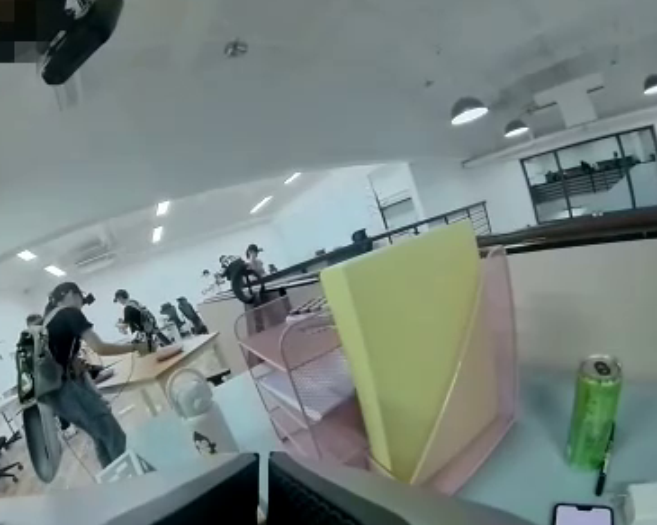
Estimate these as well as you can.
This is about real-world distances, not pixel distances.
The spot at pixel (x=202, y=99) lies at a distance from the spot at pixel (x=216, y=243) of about 2.8 meters.
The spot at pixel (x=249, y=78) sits 2.9 meters from the camera.
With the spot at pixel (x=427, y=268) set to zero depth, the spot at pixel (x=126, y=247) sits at 3.6 meters.
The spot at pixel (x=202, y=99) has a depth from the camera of 2.6 meters.
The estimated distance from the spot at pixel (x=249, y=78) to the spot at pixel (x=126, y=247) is 3.3 meters.
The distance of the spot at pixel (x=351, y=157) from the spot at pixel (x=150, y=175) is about 2.5 meters.
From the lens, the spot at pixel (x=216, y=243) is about 4.8 meters away.
